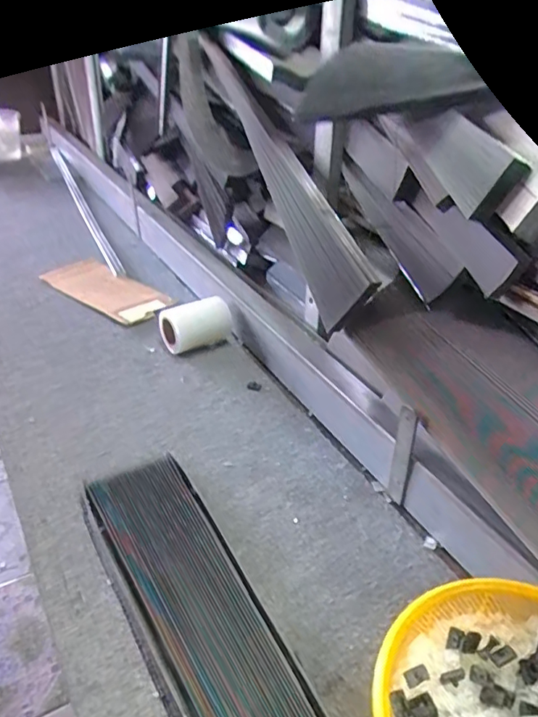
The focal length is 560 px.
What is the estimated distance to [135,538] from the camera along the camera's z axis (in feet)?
2.009

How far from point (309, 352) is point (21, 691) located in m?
1.280

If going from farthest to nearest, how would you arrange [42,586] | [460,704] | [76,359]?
[76,359], [42,586], [460,704]

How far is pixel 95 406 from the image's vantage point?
847 mm

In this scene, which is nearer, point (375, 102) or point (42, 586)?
point (375, 102)

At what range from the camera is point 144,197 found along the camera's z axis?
4.502 ft

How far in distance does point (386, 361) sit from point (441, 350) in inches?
2.81

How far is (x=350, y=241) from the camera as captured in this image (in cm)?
69.8

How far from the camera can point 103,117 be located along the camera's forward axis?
4.762 feet

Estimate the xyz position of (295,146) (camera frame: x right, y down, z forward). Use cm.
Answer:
(3.9, -30.8, 81.0)

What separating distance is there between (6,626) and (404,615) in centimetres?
162.8

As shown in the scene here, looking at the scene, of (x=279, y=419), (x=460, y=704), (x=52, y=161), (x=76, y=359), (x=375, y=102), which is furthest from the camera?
(x=52, y=161)

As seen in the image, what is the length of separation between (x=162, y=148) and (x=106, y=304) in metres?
0.456

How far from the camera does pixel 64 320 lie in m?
1.086

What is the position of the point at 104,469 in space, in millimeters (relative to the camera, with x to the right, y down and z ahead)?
(-217, 146, 734)

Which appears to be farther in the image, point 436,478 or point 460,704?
point 436,478

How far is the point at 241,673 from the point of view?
0.505 m

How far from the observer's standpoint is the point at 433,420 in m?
0.604

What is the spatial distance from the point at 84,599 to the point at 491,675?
390mm

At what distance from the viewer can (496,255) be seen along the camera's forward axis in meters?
0.568

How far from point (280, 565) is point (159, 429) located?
0.286 m

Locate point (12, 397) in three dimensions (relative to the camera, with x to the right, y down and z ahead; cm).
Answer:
(-40.4, 6.2, 87.7)
